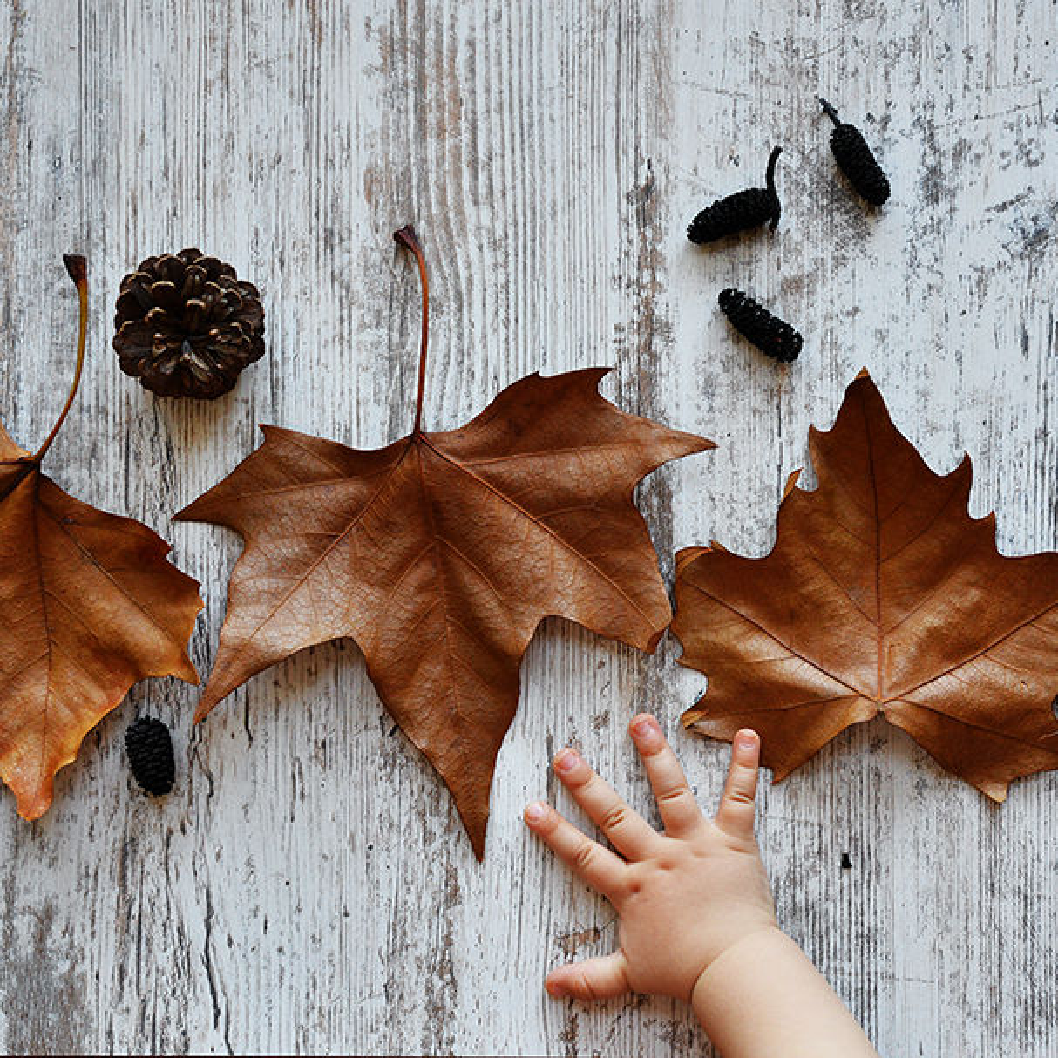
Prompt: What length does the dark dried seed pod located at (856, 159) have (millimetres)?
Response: I'd put the dark dried seed pod located at (856, 159) at 44mm.

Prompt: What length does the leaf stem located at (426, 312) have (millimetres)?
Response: I'd put the leaf stem located at (426, 312) at 78mm.

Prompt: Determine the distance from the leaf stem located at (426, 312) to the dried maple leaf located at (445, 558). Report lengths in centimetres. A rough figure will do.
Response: The distance is about 9cm.

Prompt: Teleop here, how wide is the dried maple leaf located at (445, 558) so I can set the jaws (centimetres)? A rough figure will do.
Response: About 19cm across.

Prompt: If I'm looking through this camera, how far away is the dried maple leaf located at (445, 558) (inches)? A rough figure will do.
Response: Looks like 24in.

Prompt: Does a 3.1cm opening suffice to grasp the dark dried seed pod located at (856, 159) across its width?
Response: yes

